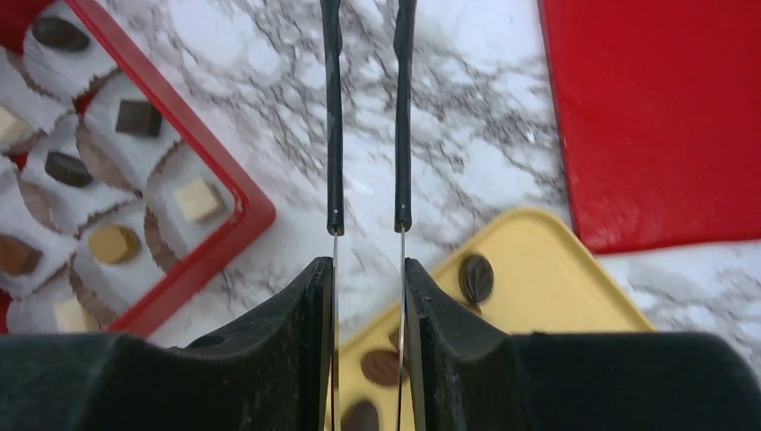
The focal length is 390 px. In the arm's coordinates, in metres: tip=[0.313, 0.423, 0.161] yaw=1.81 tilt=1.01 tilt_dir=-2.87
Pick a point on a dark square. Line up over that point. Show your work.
Dark square: pixel (138, 121)
Spot straight below the gripper: (387, 270)
Gap right in the image: about -0.182 m
Gap up in the image: about 0.109 m
Image right, in the arm's axes = (cos(yaw), sin(yaw)) = (cos(1.81), sin(1.81)) = (-0.237, 0.972)
Image up, in the arm's axes = (-sin(yaw), cos(yaw)) = (-0.972, -0.237)
Move = gap right * image right + gap up * image up = -0.182 * (-0.237, 0.972) + 0.109 * (-0.972, -0.237) = (-0.063, -0.203) m
Goal = tip + move = (0.313, 0.423) + (-0.063, -0.203) = (0.250, 0.220) m
Distance to move = sqrt((-0.063)^2 + (-0.203)^2) = 0.213 m
Already lined up (within 0.02 m)? 0.213 >= 0.02, so no
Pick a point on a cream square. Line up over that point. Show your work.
Cream square: pixel (196, 197)
Spot straight below the gripper: (387, 270)
Gap right in the image: about -0.137 m
Gap up in the image: about 0.052 m
Image right, in the arm's axes = (cos(yaw), sin(yaw)) = (cos(1.81), sin(1.81)) = (-0.237, 0.972)
Image up, in the arm's axes = (-sin(yaw), cos(yaw)) = (-0.972, -0.237)
Move = gap right * image right + gap up * image up = -0.137 * (-0.237, 0.972) + 0.052 * (-0.972, -0.237) = (-0.018, -0.145) m
Goal = tip + move = (0.313, 0.423) + (-0.018, -0.145) = (0.295, 0.278) m
Distance to move = sqrt((-0.018)^2 + (-0.145)^2) = 0.146 m
Already lined up (within 0.02 m)? 0.146 >= 0.02, so no
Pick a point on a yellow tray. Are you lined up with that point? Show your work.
Yellow tray: pixel (555, 295)
Spot straight below the gripper: (387, 270)
Gap right in the image: about 0.120 m
Gap up in the image: about -0.020 m
Image right, in the arm's axes = (cos(yaw), sin(yaw)) = (cos(1.81), sin(1.81)) = (-0.237, 0.972)
Image up, in the arm's axes = (-sin(yaw), cos(yaw)) = (-0.972, -0.237)
Move = gap right * image right + gap up * image up = 0.120 * (-0.237, 0.972) + (-0.020) * (-0.972, -0.237) = (-0.009, 0.121) m
Goal = tip + move = (0.313, 0.423) + (-0.009, 0.121) = (0.304, 0.544) m
Distance to move = sqrt((-0.009)^2 + 0.121^2) = 0.121 m
Lined up (within 0.02 m)? 0.121 >= 0.02, so no
